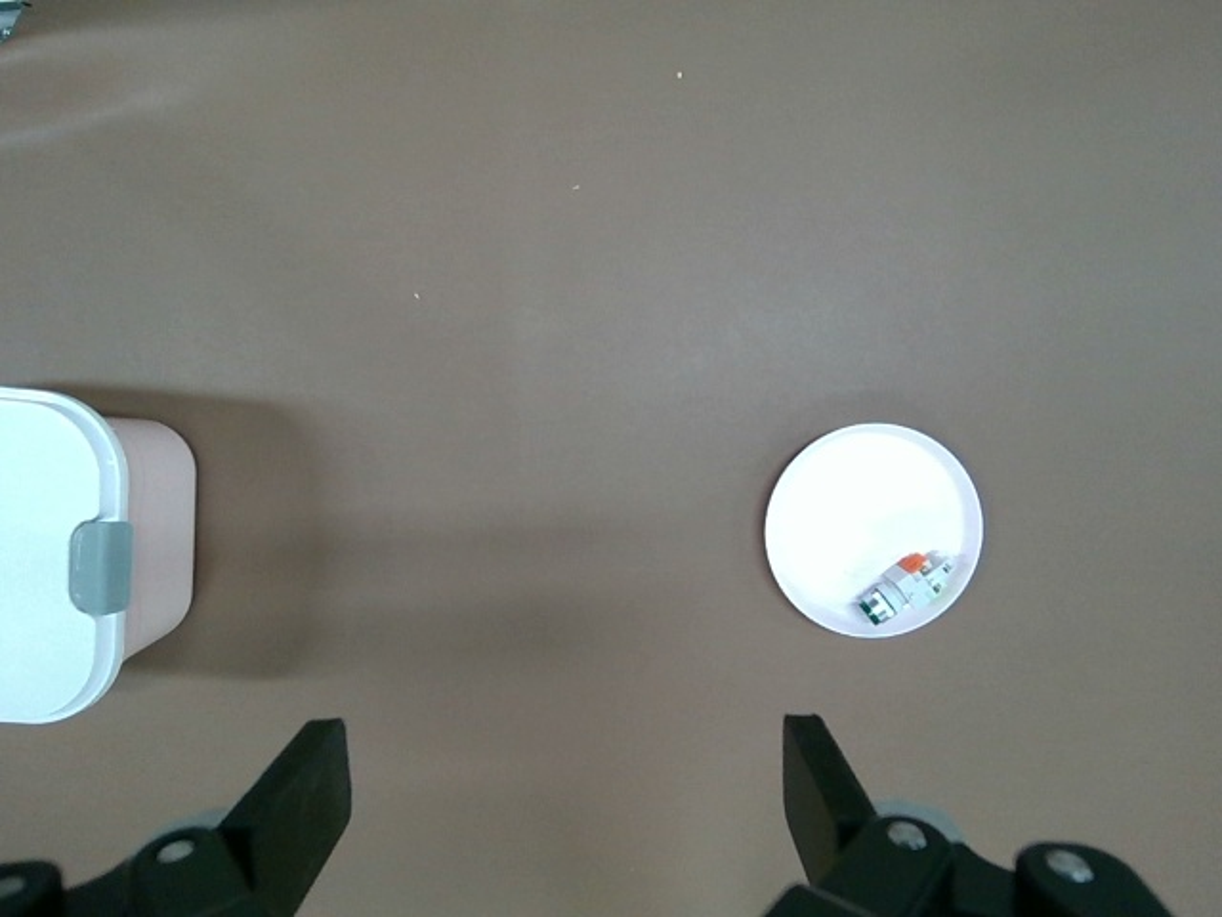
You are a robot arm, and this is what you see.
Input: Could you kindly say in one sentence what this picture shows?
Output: The picture shows a view from above, past two black gripper fingers, of a brownish-grey surface with a white lidded container and a round white dish holding a small item with an orange part.
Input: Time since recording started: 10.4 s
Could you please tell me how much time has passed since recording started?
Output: 10.4 seconds
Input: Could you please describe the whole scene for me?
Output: A plain brownish-grey surface is seen from above, with a white lidded container at the left edge and a round white dish on the right holding a small grey and white item with an orange part. Two black gripper fingers reach in from the bottom of the picture, and a few tiny white specks are scattered on the surface.
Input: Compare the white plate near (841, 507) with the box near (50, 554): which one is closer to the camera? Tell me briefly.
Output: the box
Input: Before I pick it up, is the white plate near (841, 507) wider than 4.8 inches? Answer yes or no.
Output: yes
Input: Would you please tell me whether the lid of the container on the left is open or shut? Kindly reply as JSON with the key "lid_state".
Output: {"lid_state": "shut"}
